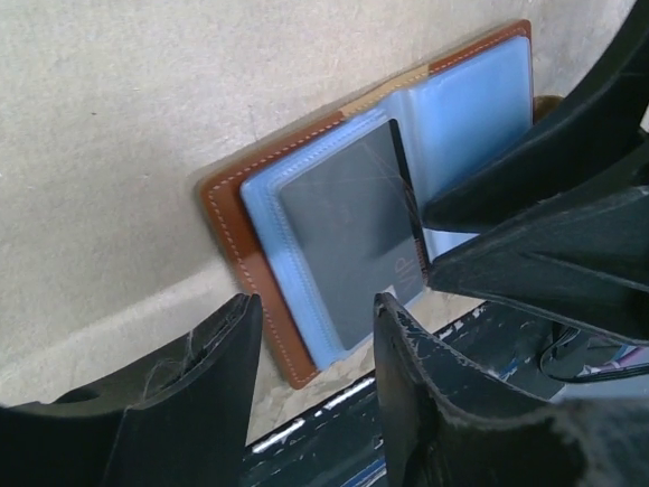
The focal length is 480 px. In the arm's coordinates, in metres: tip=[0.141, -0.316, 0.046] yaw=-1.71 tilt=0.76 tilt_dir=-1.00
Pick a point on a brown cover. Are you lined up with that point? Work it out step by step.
Brown cover: at (219, 187)
Going straight down, the gripper lands at: (272, 271)
Gap right in the image: about -0.016 m
Gap up in the image: about 0.032 m
Image right, in the arm's axes = (cos(yaw), sin(yaw)) = (cos(-1.71), sin(-1.71)) = (-0.139, -0.990)
Image up, in the arm's axes = (-sin(yaw), cos(yaw)) = (0.990, -0.139)
Move = gap right * image right + gap up * image up = -0.016 * (-0.139, -0.990) + 0.032 * (0.990, -0.139) = (0.034, 0.011) m
New position = tip + move = (0.141, -0.316) + (0.034, 0.011) = (0.175, -0.305) m
Length of the move = sqrt(0.034^2 + 0.011^2) = 0.036 m
Lined up (within 0.02 m)? 0.036 >= 0.02, so no
